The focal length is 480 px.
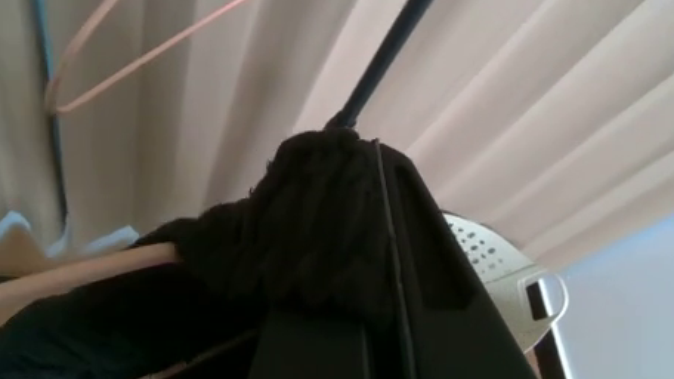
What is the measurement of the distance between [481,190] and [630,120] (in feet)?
1.081

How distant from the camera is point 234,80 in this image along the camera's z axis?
2.613 feet

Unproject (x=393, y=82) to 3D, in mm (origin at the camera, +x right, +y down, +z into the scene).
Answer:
(92, -175, 773)

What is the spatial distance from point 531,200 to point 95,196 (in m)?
1.000

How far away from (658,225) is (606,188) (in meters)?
0.207

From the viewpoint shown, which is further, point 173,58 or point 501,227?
point 501,227

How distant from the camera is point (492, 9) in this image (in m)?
0.675

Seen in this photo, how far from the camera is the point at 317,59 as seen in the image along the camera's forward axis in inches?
26.69

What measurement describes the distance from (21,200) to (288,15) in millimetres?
797

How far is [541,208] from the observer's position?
3.905ft

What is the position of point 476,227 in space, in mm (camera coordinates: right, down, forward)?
(363, 98, 1247)

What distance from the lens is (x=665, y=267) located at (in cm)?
118.0

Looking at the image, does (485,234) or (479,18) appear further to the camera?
(485,234)

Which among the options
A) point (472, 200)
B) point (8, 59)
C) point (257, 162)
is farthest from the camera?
point (472, 200)

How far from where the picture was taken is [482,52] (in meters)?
0.740

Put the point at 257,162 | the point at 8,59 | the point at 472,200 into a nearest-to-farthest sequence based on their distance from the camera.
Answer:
the point at 8,59 < the point at 257,162 < the point at 472,200

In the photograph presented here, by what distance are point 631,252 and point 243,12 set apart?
45.78 inches

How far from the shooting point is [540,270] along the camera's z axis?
126.8 centimetres

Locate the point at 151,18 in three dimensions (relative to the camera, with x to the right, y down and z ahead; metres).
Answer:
(-0.265, -0.244, 0.663)

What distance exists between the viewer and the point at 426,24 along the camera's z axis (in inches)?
26.76

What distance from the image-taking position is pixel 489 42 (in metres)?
0.725

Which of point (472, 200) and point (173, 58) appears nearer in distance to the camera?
point (173, 58)

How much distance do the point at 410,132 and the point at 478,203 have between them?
39.3 cm
